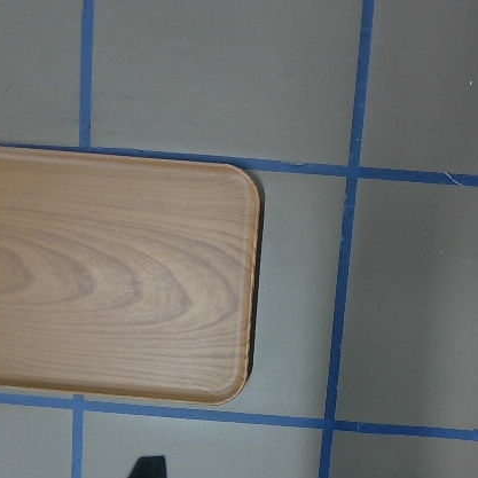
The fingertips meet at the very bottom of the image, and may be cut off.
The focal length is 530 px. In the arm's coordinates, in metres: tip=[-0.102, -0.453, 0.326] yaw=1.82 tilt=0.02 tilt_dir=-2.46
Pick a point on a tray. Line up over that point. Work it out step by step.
Tray: pixel (80, 272)
Where the gripper would land: (303, 305)
Offset right in the picture ≈ -0.208 m
Offset up in the picture ≈ 0.034 m
Picture right, in the arm's axes = (cos(yaw), sin(yaw)) = (cos(1.82), sin(1.82)) = (-0.247, 0.969)
Picture up, in the arm's axes = (-sin(yaw), cos(yaw)) = (-0.969, -0.247)
Move = offset right × picture right + offset up × picture up = -0.208 × (-0.247, 0.969) + 0.034 × (-0.969, -0.247) = (0.018, -0.210) m
Goal = tip + move = (-0.102, -0.453) + (0.018, -0.210) = (-0.084, -0.663) m
Distance to move = √(0.018² + (-0.210)²) = 0.211 m
Lined up already (within 0.02 m)? 0.211 ≥ 0.02, so no
